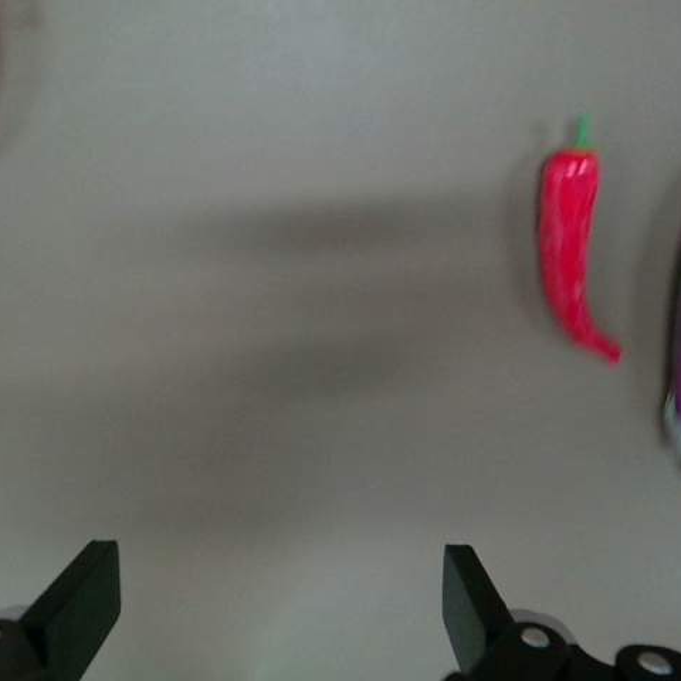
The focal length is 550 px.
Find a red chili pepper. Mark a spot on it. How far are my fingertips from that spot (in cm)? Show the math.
Where the fingertips would meet: at (283, 554), depth ≈ 16.4 cm
Red chili pepper: at (571, 170), depth ≈ 33.2 cm
Ahead = object depth - fingertip depth = 33.2 - 16.4 = 16.8 cm
Right of the fingertips ≈ 16.4 cm
Down from the fingertips ≈ -16.9 cm
Distance = √(ahead² + right² + down²) = √(16.8² + 16.4² + (-16.9)²) = 28.9 cm
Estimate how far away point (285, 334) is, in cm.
39.5
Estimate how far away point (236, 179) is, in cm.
35.4
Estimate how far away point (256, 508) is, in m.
0.453
